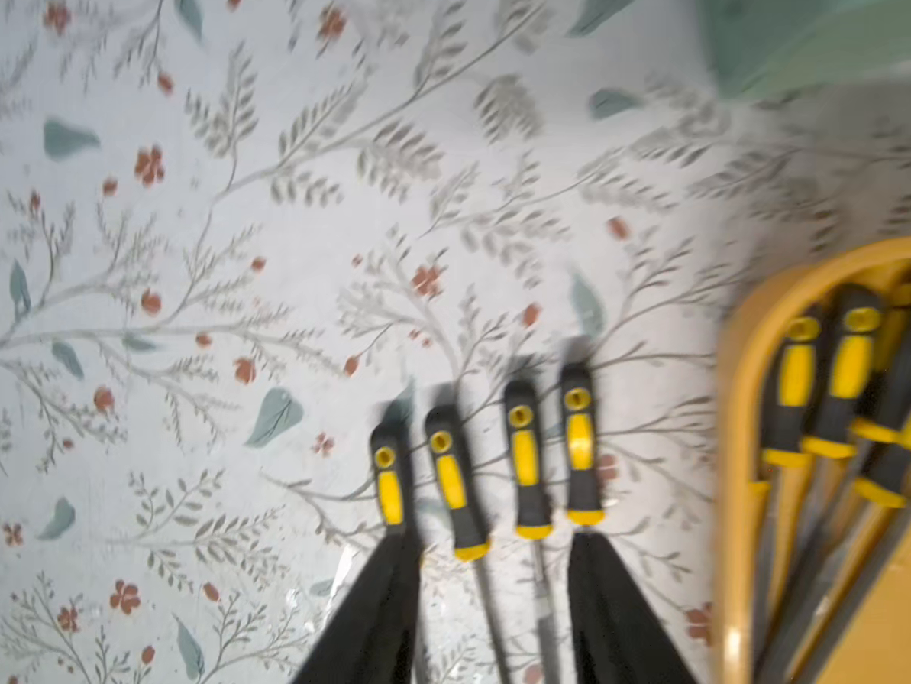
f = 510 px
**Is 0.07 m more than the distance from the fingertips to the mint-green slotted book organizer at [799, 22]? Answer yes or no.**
no

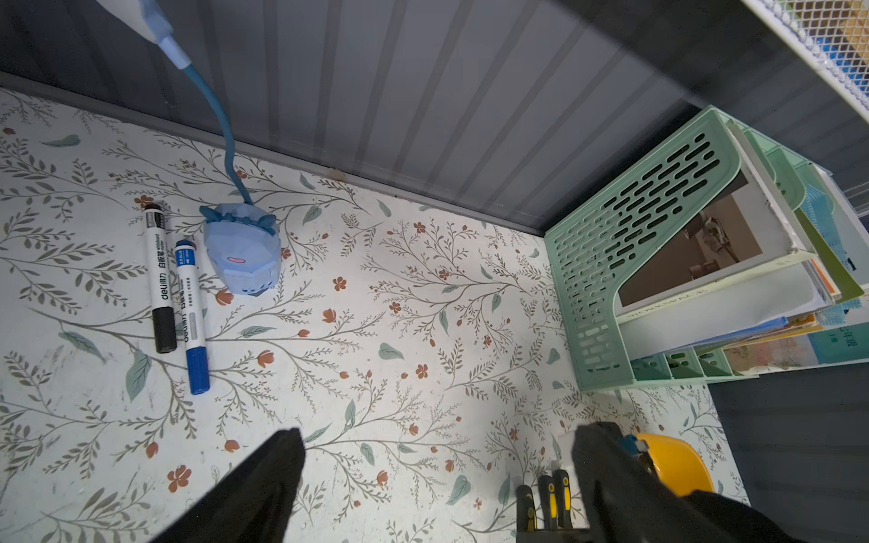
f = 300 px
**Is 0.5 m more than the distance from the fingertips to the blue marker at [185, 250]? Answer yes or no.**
yes

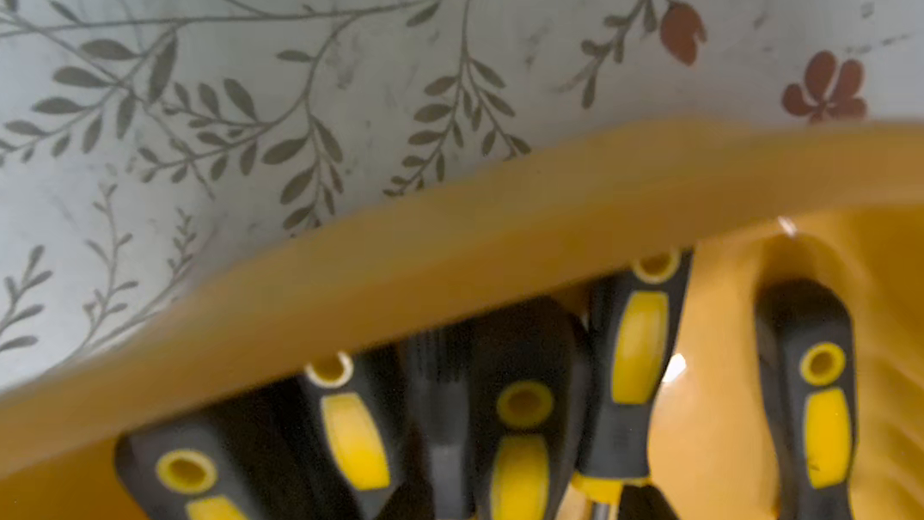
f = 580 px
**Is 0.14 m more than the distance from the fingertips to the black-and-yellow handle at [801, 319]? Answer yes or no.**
yes

